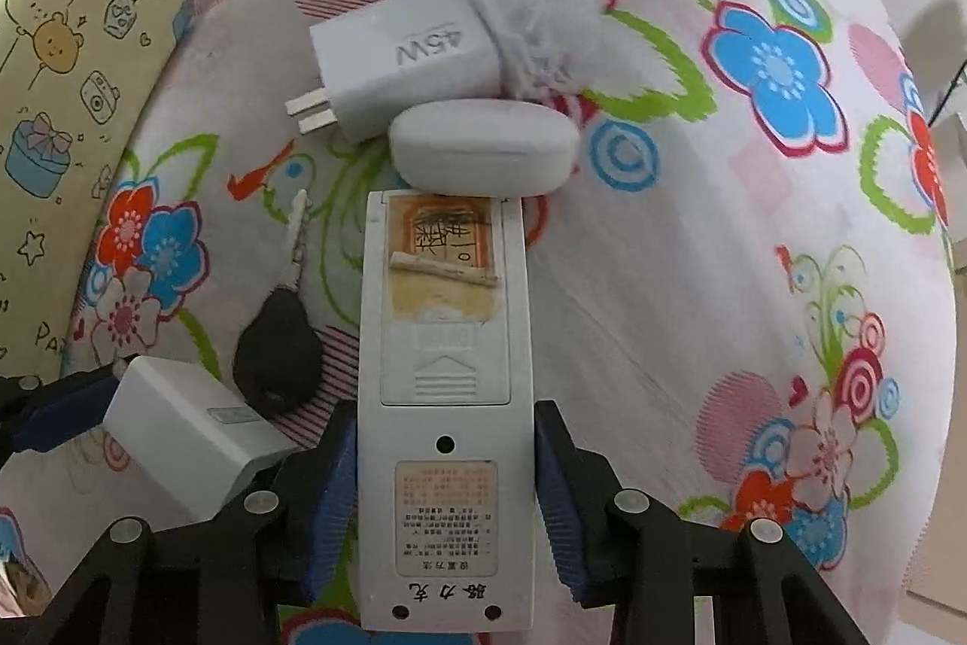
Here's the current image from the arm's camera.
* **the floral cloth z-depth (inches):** 5.4
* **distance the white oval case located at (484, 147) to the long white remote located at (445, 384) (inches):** 2.5
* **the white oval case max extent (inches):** 2.1
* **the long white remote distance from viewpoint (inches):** 4.4
